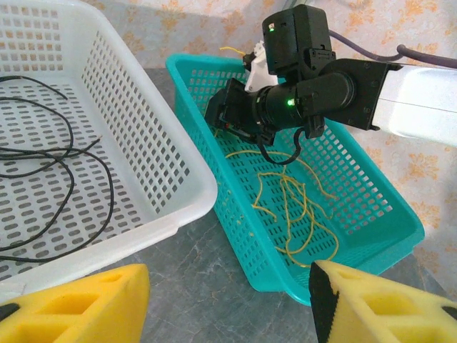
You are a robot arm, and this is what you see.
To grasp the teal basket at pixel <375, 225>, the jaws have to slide right.
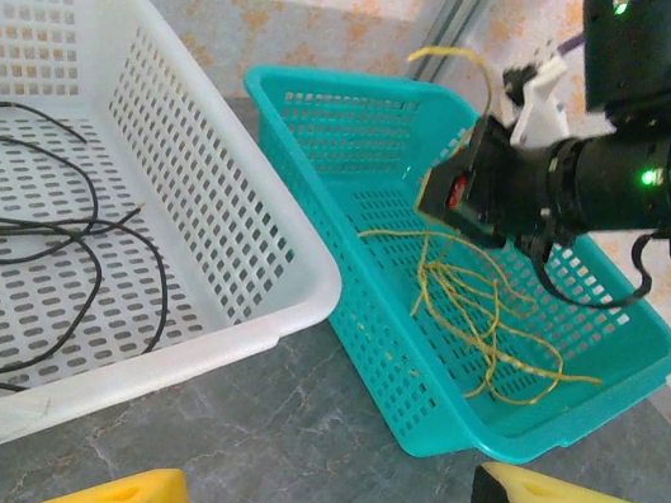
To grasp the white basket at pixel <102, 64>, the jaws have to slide left.
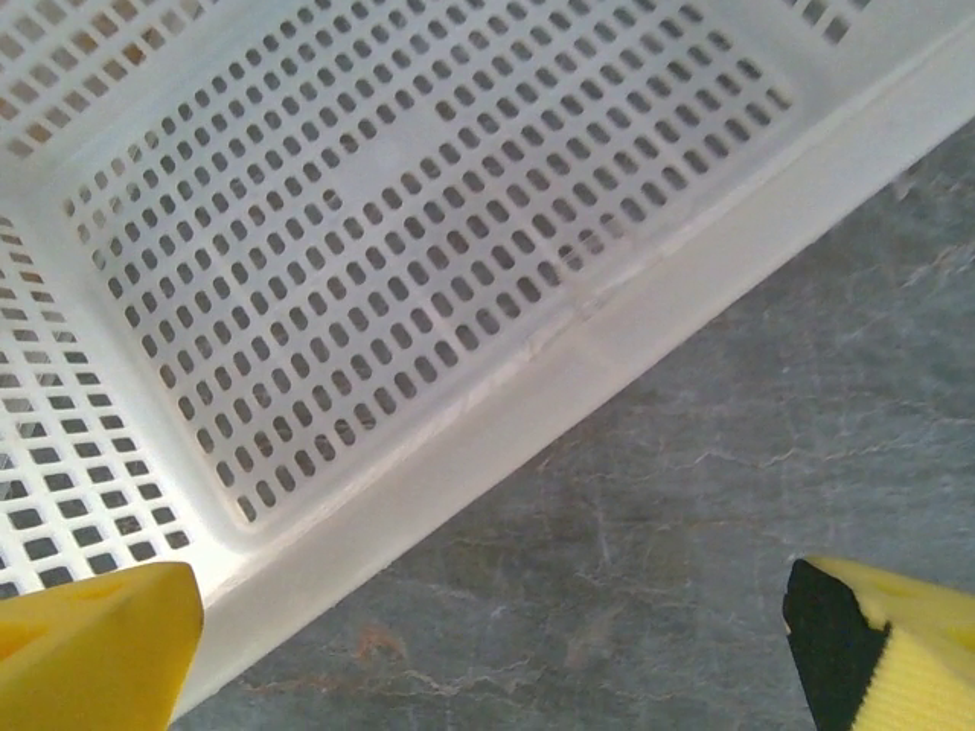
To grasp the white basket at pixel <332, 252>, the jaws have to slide left.
